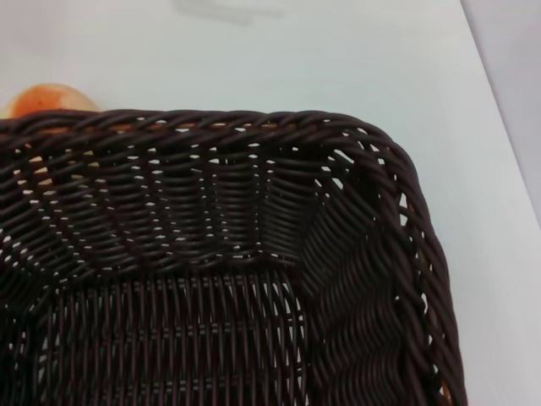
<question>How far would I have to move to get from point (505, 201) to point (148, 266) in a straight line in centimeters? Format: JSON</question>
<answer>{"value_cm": 24.6}</answer>
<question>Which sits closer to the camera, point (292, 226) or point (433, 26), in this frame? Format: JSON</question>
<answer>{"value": "point (292, 226)"}</answer>
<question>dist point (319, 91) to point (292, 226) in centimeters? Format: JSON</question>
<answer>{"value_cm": 15.4}</answer>
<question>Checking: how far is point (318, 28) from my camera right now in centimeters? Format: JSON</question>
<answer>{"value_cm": 42.2}</answer>
